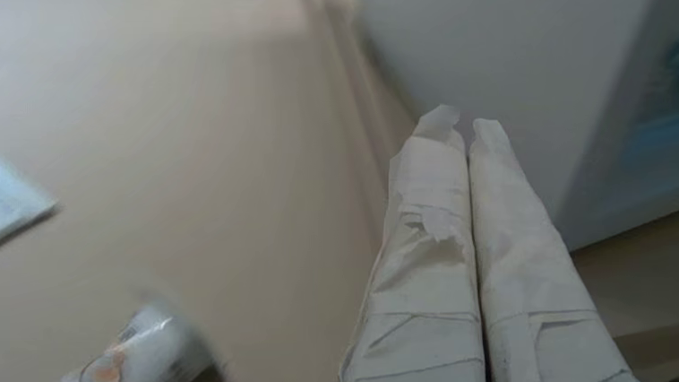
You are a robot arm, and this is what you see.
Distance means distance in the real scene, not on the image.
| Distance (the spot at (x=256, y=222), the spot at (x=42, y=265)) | 13.8 centimetres |
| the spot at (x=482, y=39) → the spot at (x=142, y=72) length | 32.1 centimetres |
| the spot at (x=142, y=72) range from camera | 55.5 centimetres |
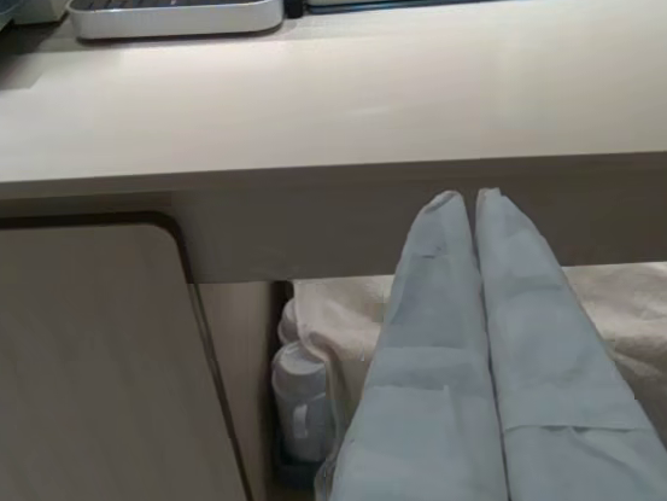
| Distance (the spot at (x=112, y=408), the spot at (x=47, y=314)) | 11.4 centimetres |
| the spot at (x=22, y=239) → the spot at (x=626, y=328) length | 59.5 centimetres |
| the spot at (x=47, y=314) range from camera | 61.4 centimetres |
